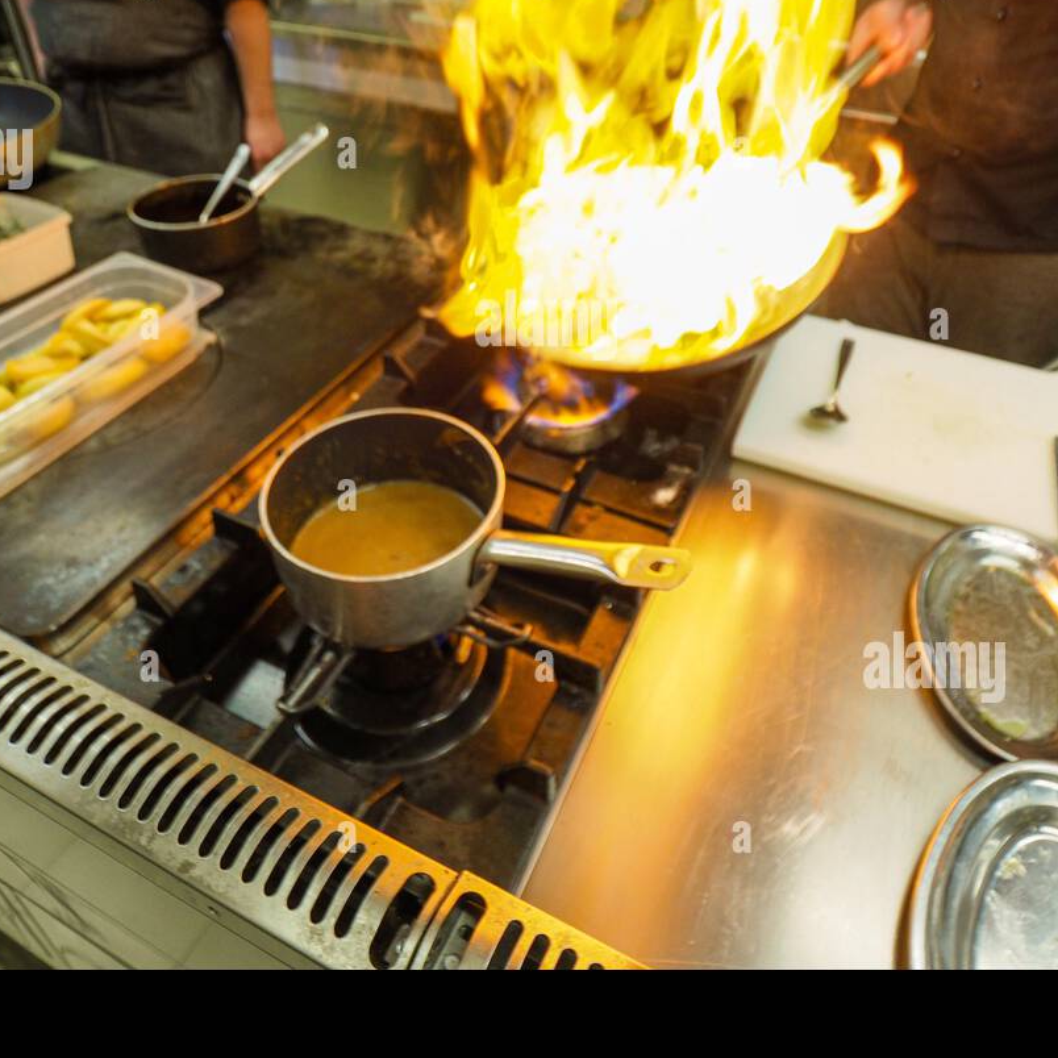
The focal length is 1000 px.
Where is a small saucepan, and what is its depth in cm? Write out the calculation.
Pixel: (436, 579)
Opposite edges: (265, 534), (688, 554)
Span in pixels = √((688 − 265)² + (554 − 534)²) = 423 px
Real span ≈ 26.0 cm
Depth = focal length × real span ÷ span in pixels = 1000 × 26.0 ÷ 423 = 61.5 cm
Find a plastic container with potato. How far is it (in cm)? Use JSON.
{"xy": [49, 361], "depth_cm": 83.3}
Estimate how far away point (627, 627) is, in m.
0.667
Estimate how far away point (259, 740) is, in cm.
61.9
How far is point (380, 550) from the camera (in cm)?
67.7
